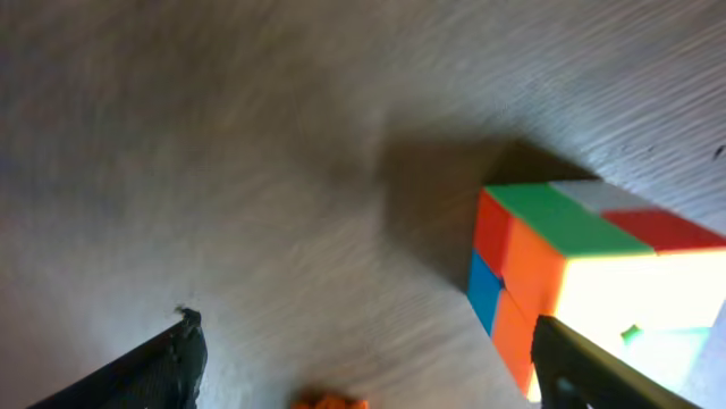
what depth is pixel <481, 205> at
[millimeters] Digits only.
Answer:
132
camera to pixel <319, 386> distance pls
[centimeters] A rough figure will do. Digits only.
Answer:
16
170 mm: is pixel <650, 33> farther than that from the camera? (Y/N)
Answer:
N
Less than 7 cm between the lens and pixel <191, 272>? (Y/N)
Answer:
N
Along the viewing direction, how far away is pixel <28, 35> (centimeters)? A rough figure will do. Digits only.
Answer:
10
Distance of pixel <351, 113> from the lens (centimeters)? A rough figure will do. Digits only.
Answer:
12
